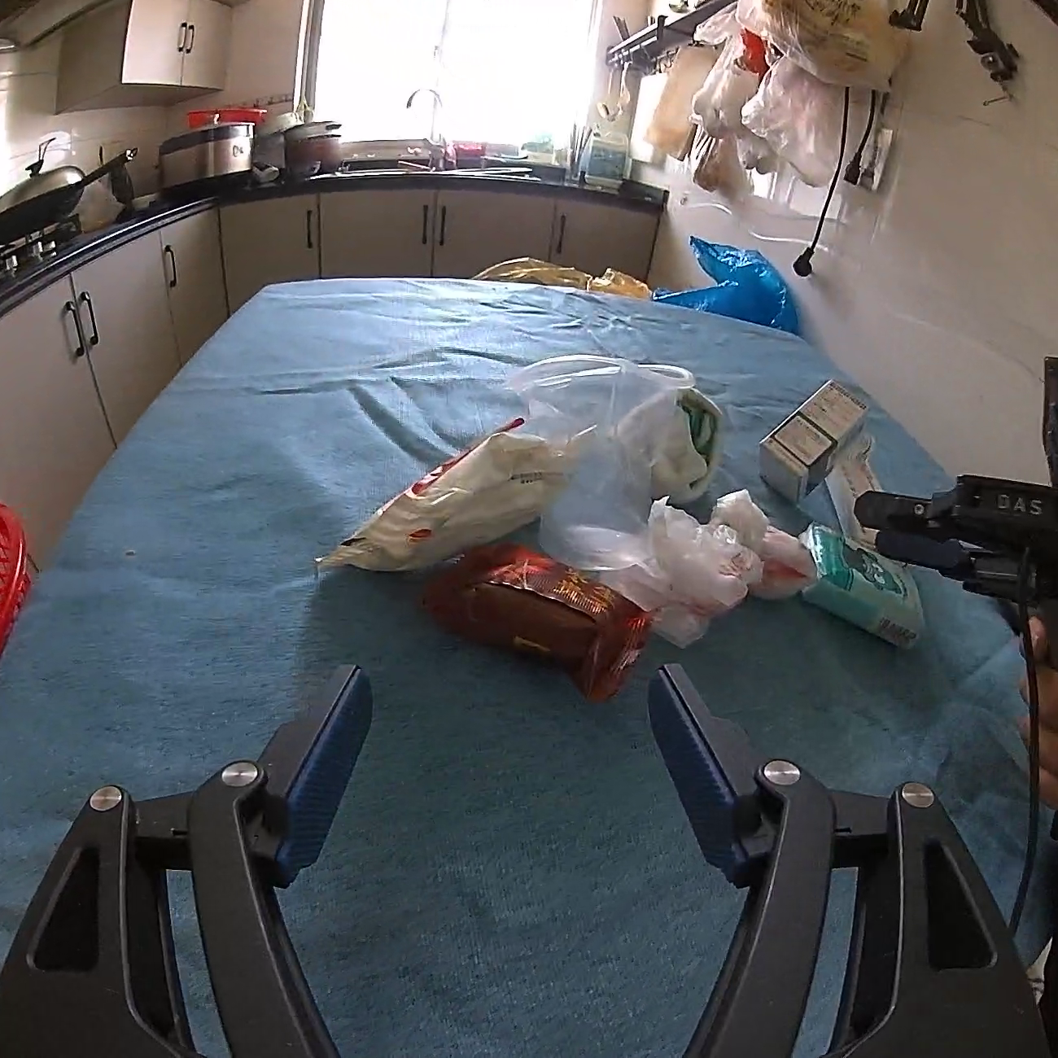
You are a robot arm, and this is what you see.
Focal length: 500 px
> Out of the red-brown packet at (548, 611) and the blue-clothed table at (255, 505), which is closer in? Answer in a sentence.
Of the two, the red-brown packet at (548, 611) and the blue-clothed table at (255, 505), the one nearest the camera is the red-brown packet.
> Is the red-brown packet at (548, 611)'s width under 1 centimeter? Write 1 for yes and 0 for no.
0
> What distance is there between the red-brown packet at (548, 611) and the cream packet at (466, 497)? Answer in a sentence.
The real-world distance between the red-brown packet at (548, 611) and the cream packet at (466, 497) is approximately 4.8 centimeters.
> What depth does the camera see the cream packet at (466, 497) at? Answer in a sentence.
The range from the camera to the cream packet at (466, 497) is 17.1 centimeters.
